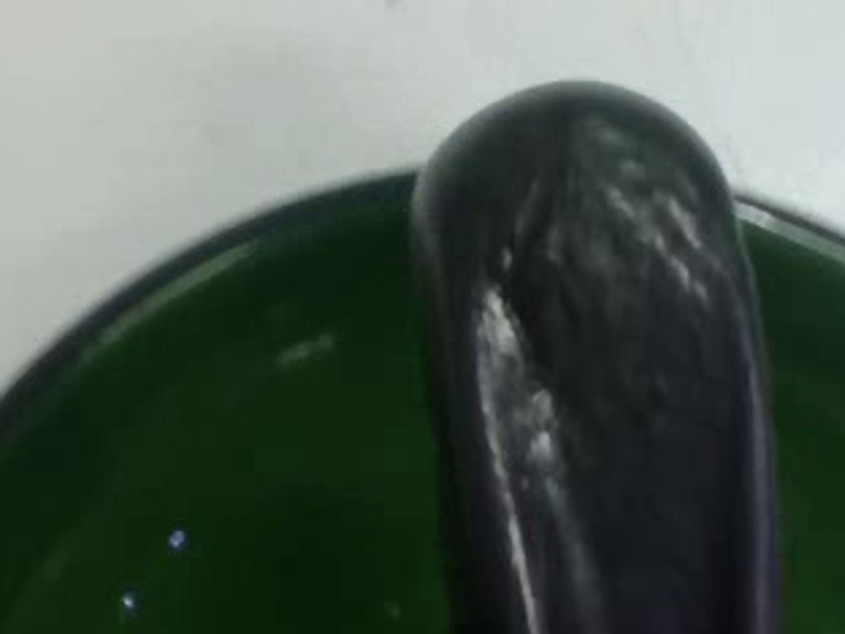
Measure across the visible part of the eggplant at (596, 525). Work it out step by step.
Physical size ~ 3.2 cm
Edges: (444, 541), (775, 508)
Size in pixels = sqrt((775 - 444)**2 + (541 - 508)**2) = 333 px
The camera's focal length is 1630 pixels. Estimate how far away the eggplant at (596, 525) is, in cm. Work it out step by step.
Distance = focal length * physical size / size in pixels = 1630 * 3.2 / 333 = 15.7 cm
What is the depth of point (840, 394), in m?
0.278
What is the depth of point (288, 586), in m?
0.285
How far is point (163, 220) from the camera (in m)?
0.305
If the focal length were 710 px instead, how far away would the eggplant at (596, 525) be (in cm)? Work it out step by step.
Distance = focal length * physical size / size in pixels = 710 * 3.2 / 333 = 6.8 cm
